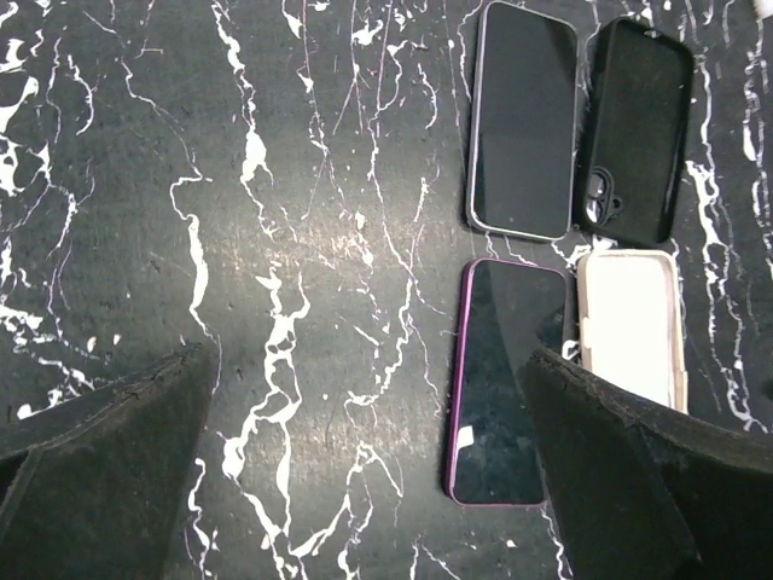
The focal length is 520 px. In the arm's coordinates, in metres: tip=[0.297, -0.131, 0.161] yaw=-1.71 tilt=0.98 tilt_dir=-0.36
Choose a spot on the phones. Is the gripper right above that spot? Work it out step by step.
Phones: pixel (505, 375)
Spot straight below the gripper: (288, 345)
Gap right in the picture ~ 0.131 m
Gap up in the picture ~ -0.018 m
Picture right, in the arm's axes = (cos(yaw), sin(yaw)) = (cos(-1.71), sin(-1.71)) = (-0.139, -0.990)
Picture up, in the arm's axes = (-sin(yaw), cos(yaw)) = (0.990, -0.139)
Move = gap right * picture right + gap up * picture up = 0.131 * (-0.139, -0.990) + (-0.018) * (0.990, -0.139) = (-0.036, -0.127) m
Target = tip + move = (0.297, -0.131) + (-0.036, -0.127) = (0.261, -0.258) m
Length of the move = sqrt((-0.036)**2 + (-0.127)**2) = 0.132 m
Lined up (within 0.02 m)? 0.132 >= 0.02, so no
